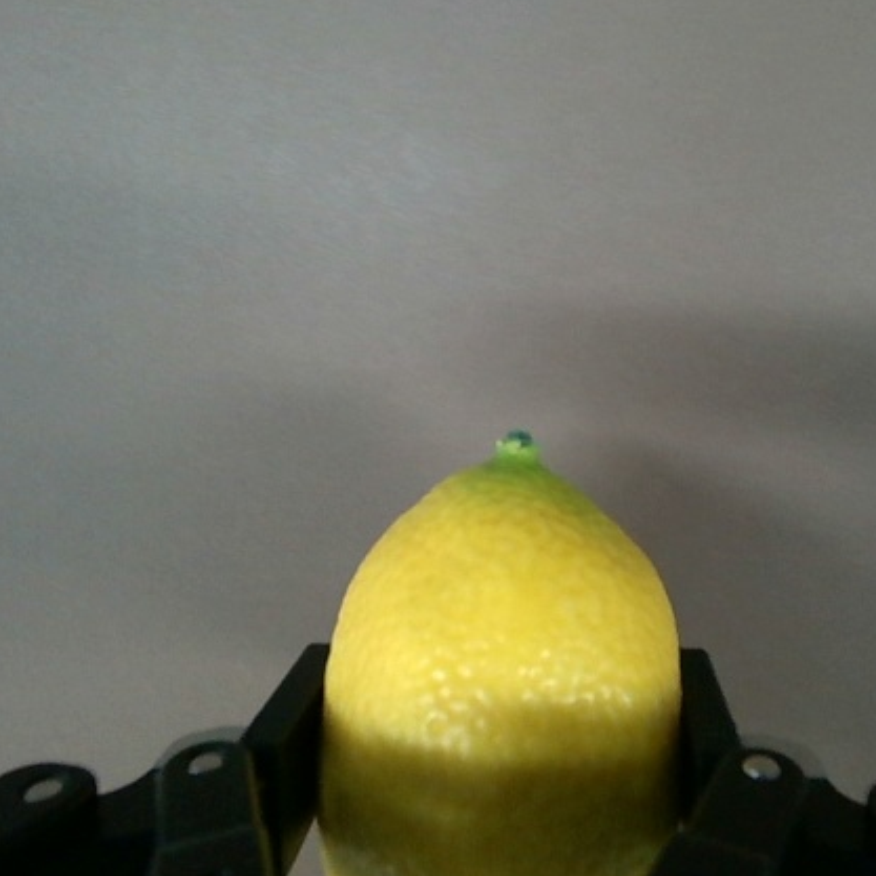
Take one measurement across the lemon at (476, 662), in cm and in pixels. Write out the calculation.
Actual size ≈ 5.9 cm
Edges: (328, 662), (677, 662)
Apparent size = 677 - 328 = 349 px
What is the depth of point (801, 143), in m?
0.221
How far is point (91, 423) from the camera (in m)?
0.243
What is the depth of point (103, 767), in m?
0.261
